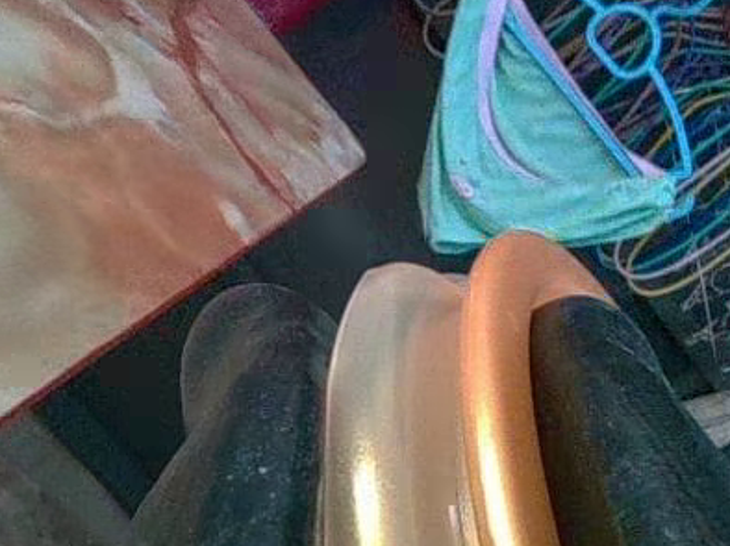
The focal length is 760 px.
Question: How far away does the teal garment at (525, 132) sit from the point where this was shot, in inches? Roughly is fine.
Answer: 26 in

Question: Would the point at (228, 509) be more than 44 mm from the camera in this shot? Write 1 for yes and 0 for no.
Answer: 1

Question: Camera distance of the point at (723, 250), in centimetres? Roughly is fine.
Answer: 70 cm

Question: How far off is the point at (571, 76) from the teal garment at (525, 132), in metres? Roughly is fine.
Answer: 0.06 m

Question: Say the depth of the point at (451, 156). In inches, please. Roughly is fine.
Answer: 26 in

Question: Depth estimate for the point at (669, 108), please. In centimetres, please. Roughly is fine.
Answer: 65 cm

